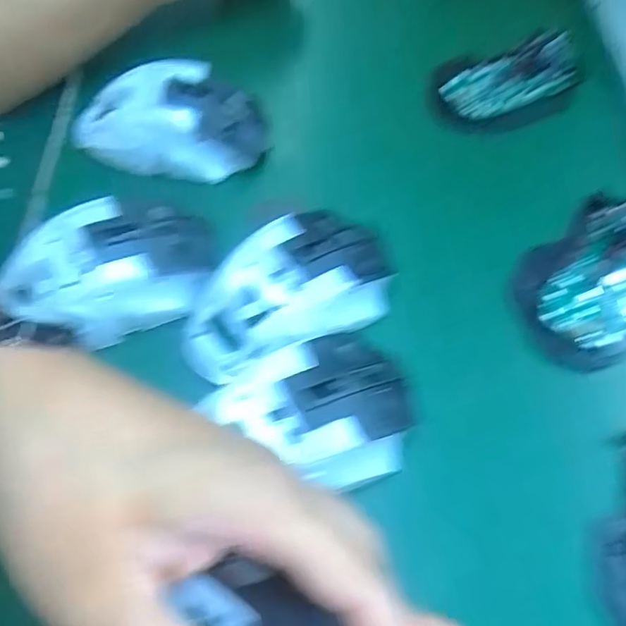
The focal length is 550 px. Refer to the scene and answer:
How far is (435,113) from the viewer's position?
379 millimetres

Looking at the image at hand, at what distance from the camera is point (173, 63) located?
32.6 centimetres

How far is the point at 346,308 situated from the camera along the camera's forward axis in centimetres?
27.1

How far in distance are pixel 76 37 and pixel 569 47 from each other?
13.21 inches

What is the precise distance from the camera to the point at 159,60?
0.326 metres

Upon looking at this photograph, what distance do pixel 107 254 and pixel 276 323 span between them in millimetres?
88

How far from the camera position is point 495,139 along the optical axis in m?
0.378

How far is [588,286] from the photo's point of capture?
11.95 inches

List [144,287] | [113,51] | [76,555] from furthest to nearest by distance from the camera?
[113,51] > [144,287] > [76,555]

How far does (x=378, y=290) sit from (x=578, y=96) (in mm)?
237

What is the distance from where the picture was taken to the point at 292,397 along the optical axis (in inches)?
9.08

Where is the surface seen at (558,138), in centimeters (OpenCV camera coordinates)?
(17.5, -12.4, 39.0)

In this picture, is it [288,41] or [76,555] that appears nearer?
[76,555]

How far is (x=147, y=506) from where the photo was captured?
0.134 m

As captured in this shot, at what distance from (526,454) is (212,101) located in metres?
0.263

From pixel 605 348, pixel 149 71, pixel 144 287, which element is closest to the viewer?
pixel 144 287

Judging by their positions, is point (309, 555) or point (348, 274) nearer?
point (309, 555)

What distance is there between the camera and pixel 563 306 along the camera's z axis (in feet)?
0.977

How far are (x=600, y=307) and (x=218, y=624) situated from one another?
9.97 inches

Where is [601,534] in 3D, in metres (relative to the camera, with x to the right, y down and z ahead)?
(0.130, 0.100, 0.248)

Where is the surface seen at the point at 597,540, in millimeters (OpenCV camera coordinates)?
(128, 102, 246)

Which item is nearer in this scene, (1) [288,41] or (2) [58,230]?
(2) [58,230]

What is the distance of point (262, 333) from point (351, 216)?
0.305 ft
